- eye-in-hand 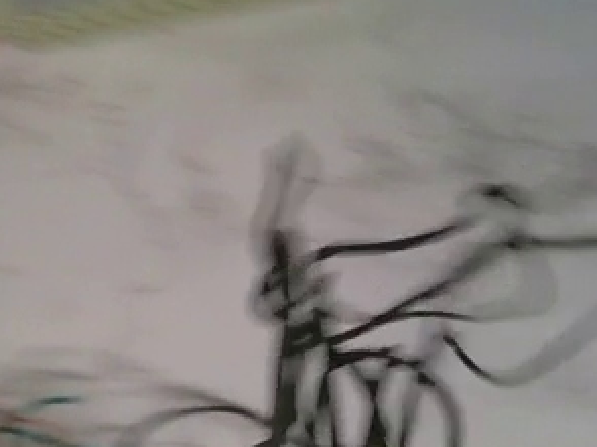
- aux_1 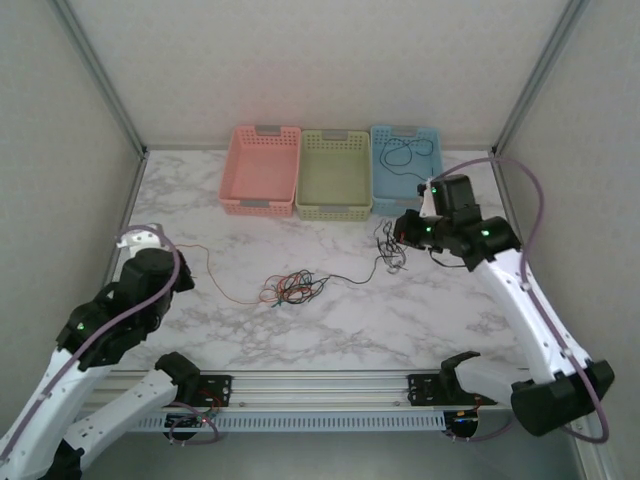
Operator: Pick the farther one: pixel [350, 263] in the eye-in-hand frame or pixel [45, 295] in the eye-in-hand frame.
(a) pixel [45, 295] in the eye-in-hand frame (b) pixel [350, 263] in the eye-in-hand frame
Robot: a
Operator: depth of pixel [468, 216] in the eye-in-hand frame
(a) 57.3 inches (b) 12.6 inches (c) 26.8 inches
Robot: b
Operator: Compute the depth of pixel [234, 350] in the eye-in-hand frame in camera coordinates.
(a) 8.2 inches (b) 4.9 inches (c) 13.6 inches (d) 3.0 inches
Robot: c
